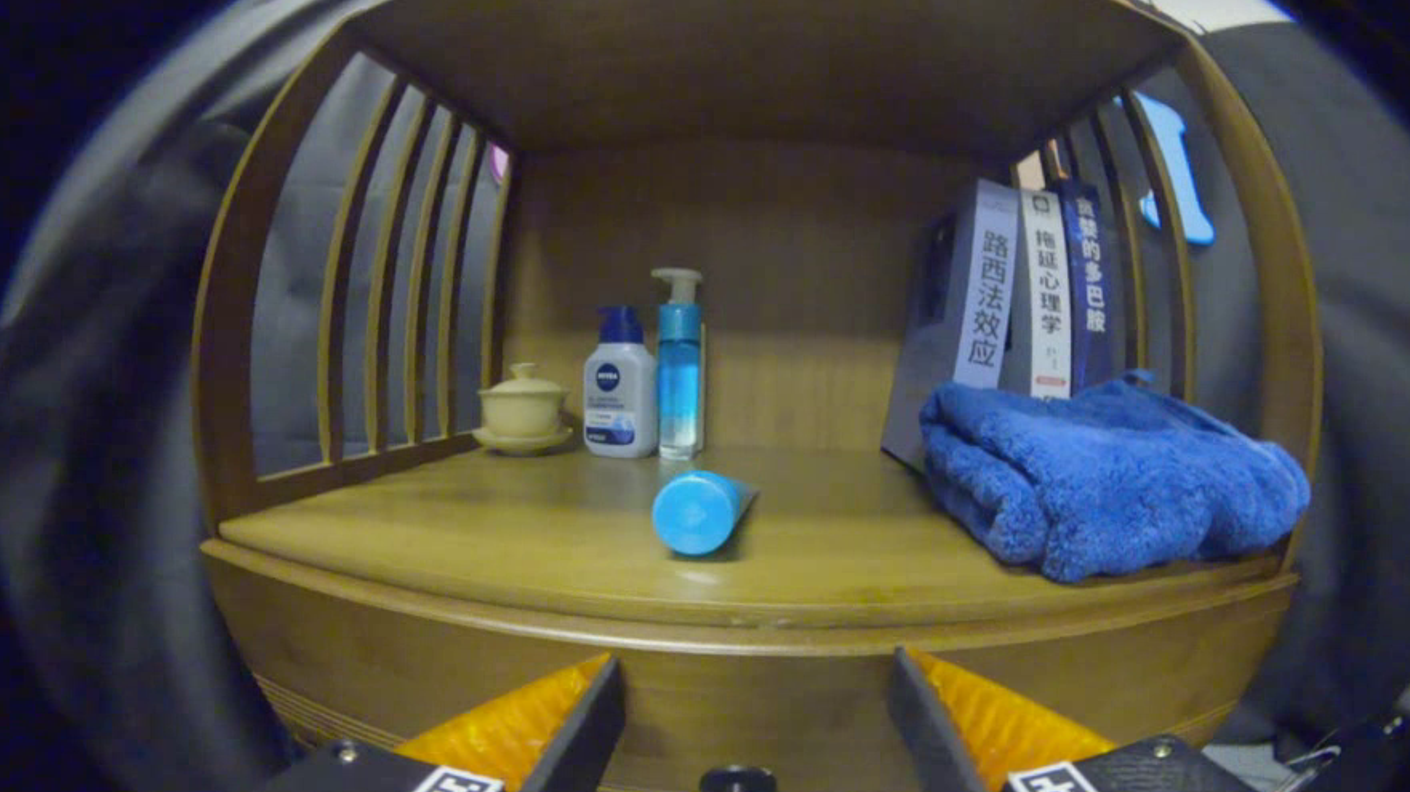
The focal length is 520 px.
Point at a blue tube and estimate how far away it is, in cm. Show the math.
Position in the image: (701, 509)
Opposite edges: (657, 492), (736, 532)
Apparent size = √((736 − 657)² + (532 − 492)²) = 89 px
Real size ≈ 3.4 cm
Distance = focal length × real size ÷ apparent size = 520 × 3.4 ÷ 89 = 19.9 cm
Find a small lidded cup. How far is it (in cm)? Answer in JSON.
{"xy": [524, 408], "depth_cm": 40.3}
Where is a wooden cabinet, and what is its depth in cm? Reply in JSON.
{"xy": [753, 671], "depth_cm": 14.6}
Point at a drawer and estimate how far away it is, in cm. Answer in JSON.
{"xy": [753, 749], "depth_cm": 15.0}
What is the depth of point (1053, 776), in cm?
6.6
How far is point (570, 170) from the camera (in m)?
0.454
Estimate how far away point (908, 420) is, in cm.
43.7
